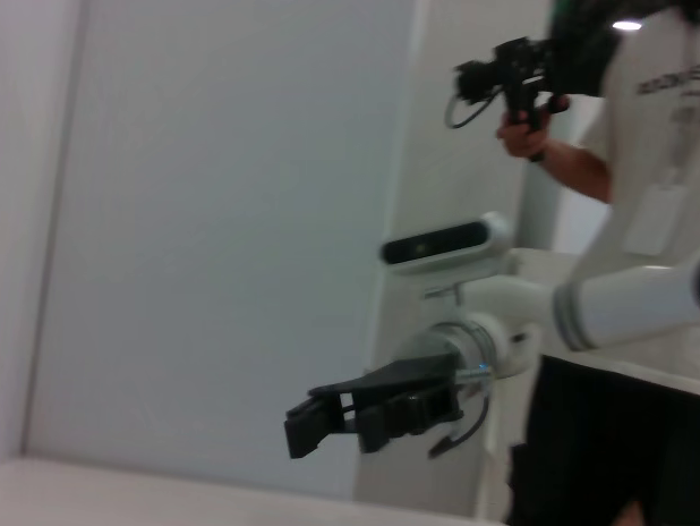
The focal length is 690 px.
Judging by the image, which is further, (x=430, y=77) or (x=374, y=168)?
(x=430, y=77)

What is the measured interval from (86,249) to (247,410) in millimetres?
254

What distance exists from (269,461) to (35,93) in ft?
1.515

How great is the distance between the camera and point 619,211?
3.519 feet

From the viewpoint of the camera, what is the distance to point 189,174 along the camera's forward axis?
76.0 cm

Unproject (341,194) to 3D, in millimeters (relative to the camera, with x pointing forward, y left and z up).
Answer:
(757, 9, 75)

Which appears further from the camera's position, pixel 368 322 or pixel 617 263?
pixel 617 263

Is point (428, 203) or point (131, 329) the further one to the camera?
point (428, 203)

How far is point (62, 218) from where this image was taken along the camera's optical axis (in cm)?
76.9

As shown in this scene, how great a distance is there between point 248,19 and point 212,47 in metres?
0.049

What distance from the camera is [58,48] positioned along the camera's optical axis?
2.368 ft

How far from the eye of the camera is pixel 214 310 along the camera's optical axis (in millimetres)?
772

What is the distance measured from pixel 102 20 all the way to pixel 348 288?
39.7 cm

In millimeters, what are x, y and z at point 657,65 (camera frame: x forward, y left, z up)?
(1048, -459, 296)

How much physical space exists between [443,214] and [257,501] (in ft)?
3.529

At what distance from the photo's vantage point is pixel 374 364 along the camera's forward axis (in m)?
0.771

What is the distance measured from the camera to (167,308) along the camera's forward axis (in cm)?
77.4

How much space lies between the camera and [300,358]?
0.772m

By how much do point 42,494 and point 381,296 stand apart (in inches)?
15.85

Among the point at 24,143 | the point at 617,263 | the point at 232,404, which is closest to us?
the point at 24,143

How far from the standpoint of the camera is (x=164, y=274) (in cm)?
76.8

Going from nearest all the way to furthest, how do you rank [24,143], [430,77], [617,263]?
[24,143] → [617,263] → [430,77]

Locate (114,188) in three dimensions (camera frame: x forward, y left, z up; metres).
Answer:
(0.764, 0.259, 0.082)
